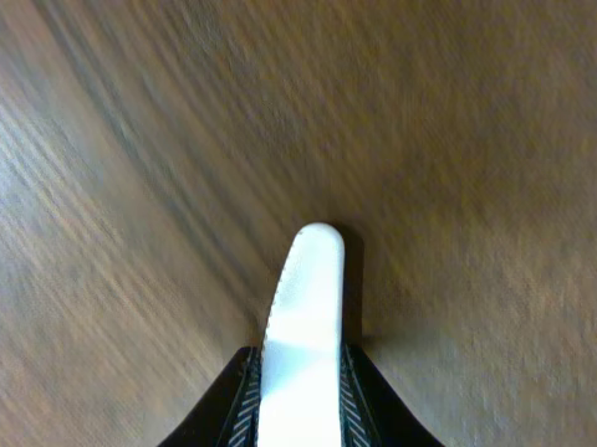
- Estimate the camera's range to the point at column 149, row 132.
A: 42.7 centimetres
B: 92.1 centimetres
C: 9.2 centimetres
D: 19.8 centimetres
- C
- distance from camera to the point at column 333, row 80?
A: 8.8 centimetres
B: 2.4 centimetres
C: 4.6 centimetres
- A
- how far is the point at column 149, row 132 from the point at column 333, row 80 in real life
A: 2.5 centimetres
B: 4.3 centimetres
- B
